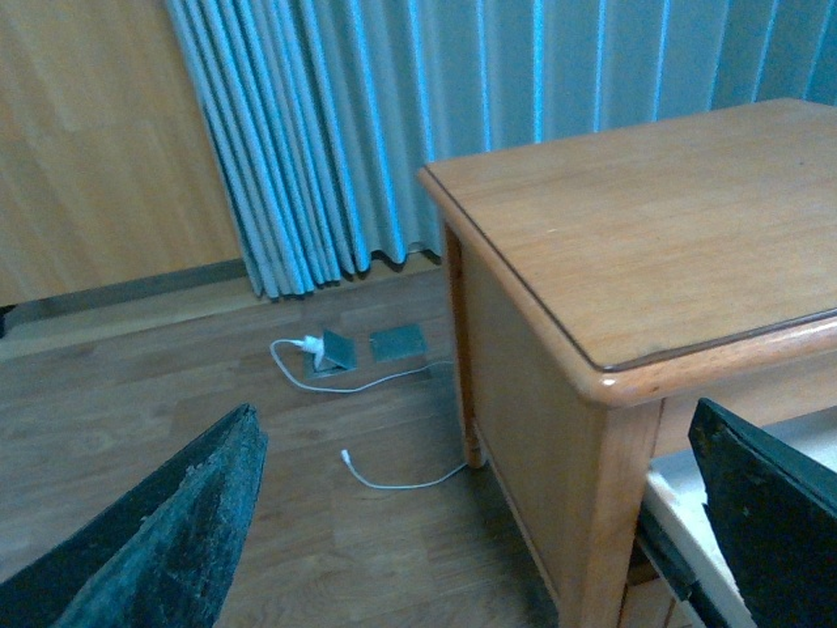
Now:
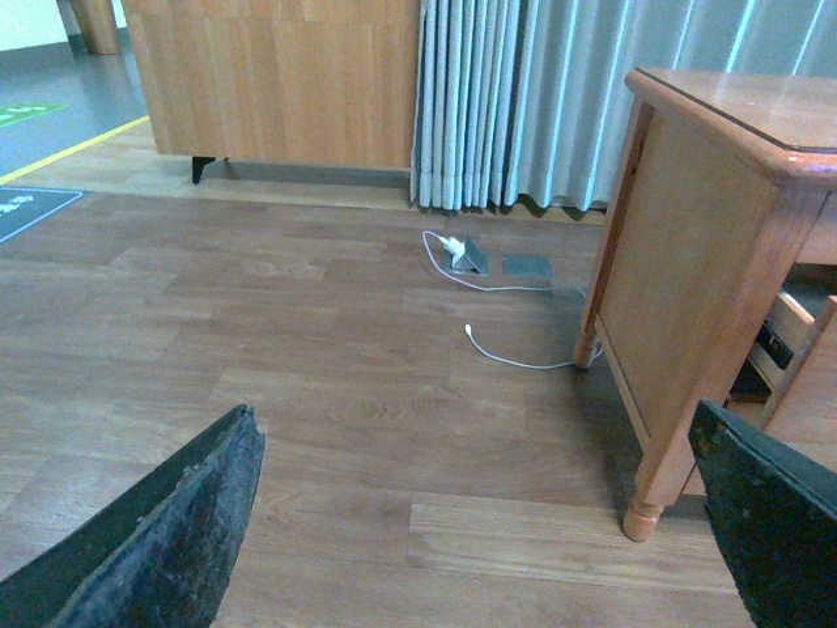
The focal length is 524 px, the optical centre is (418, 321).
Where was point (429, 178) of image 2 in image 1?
[269, 267]
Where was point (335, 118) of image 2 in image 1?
[144, 227]
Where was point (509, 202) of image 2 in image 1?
[363, 266]
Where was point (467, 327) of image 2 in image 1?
[344, 453]
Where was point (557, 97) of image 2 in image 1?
[378, 150]
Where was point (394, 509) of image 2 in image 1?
out of view
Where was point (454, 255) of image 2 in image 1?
[315, 355]
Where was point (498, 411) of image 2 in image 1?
[397, 564]
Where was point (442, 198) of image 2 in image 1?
[290, 284]
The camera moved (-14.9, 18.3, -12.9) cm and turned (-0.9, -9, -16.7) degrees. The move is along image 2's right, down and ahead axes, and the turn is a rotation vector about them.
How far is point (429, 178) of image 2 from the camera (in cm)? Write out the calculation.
Match in image 1: (269, 267)
Lens distortion: small
Corrected for the turn = (269, 267) rotated by (0.9, 9, 16.7) degrees = (376, 233)
Disparity in y = 233 - 178 = 55 px
Pixels from centre = 233 - 321 = -88 px
Depth = (focal length · move down - pixels from centre · move ahead) / disparity = (524 · 18.3 - (-88) · (-12.9)) / 55 = (9589.2 - 1135.2) / 55 = 8454 / 55 = 153.7 cm
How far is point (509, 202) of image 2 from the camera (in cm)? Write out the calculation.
Match in image 1: (363, 266)
Lens distortion: small
Corrected for the turn = (363, 266) rotated by (0.9, 9, 16.7) degrees = (464, 256)
Disparity in y = 256 - 202 = 54 px
Pixels from centre = 256 - 321 = -65 px
Depth = (focal length · move down - pixels from centre · move ahead) / disparity = (524 · 18.3 - (-65) · (-12.9)) / 54 = (9589.2 - 838.5) / 54 = 8750.7 / 54 = 162.1 cm
